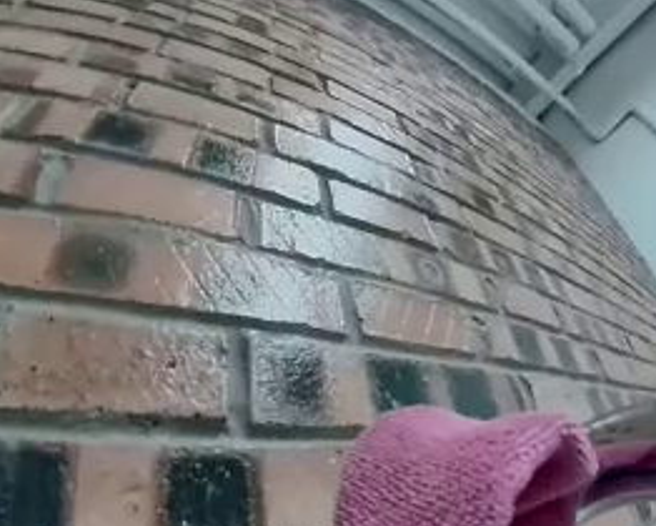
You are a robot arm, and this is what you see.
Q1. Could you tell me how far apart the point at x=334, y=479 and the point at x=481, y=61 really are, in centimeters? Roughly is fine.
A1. About 211 cm apart.

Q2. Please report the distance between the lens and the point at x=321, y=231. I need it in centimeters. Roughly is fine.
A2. I'd say 30 cm.

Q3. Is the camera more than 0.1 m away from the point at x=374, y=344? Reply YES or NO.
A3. YES.

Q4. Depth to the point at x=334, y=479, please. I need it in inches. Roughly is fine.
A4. Looks like 7 in.

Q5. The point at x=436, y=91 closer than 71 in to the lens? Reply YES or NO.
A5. YES.

